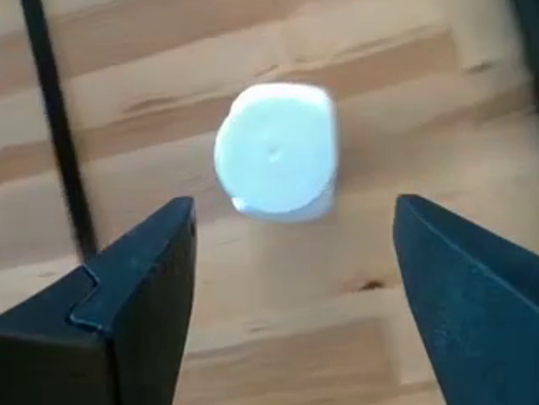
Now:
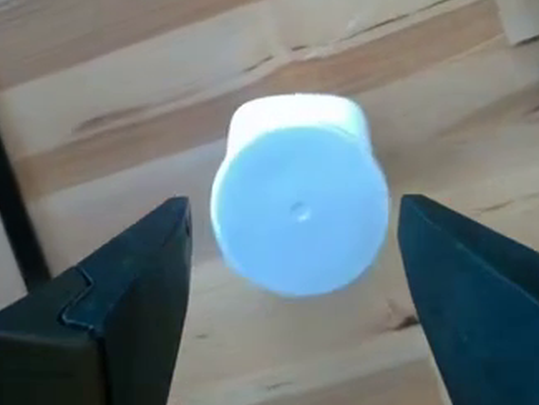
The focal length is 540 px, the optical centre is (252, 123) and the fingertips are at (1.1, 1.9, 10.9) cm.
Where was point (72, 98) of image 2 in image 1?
[123, 87]
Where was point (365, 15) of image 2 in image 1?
[352, 38]
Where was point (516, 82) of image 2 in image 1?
[466, 98]
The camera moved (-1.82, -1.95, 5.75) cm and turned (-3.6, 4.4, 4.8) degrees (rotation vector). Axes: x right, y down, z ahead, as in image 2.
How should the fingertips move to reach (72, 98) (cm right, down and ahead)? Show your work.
In image 1: (123, 87)
Lens distortion: small
With the camera's turn undone = (123, 87) rotated by (3.6, -4.4, -4.8) degrees = (73, 65)
Disparity in y = 65 - 98 = -33 px
Pixels from centre = 65 - 123 = -58 px
Depth = (focal length * move down - pixels from centre * move ahead) / disparity = (540 * (-1.95) - (-58) * 5.75) / (-33) = (-1053 - (-333.5)) / (-33) = -719.5 / (-33) = 21.8 cm
Right of the camera = (x - centre x) * depth / focal length = (72 - 252) * 21.8 / 540 = -7.3 cm
Down from the camera = (y - centre y) * depth / focal length = (98 - 123) * 21.8 / 540 = -1.0 cm
From the fingertips = (right, down, depth) - fingertips = (-7.3, -1.0, 21.8) - (1.1, 1.9, 10.9) = (-8.4, -2.9, 10.9) cm
Between the fingers? no
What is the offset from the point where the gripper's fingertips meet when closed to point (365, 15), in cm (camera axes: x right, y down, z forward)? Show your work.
In image 1: (352, 38)
Lens distortion: small
With the camera's turn undone = (352, 38) rotated by (3.6, -4.4, -4.8) degrees = (302, -2)
Disparity in x = 302 - 365 = -63 px
Pixels from centre = 302 - 252 = 50 px
Depth = (focal length * move right - pixels from centre * move ahead) / disparity = (540 * (-1.82) - 50 * 5.75) / (-63) = (-982.8 - 287.5) / (-63) = -1270.3 / (-63) = 20.2 cm
Right of the camera = (x - centre x) * depth / focal length = (365 - 252) * 20.2 / 540 = 4.2 cm
Down from the camera = (y - centre y) * depth / focal length = (15 - 123) * 20.2 / 540 = -4.0 cm
From the fingertips = (right, down, depth) - fingertips = (4.2, -4.0, 20.2) - (1.1, 1.9, 10.9) = (3.1, -5.9, 9.3) cm
Between the fingers? no
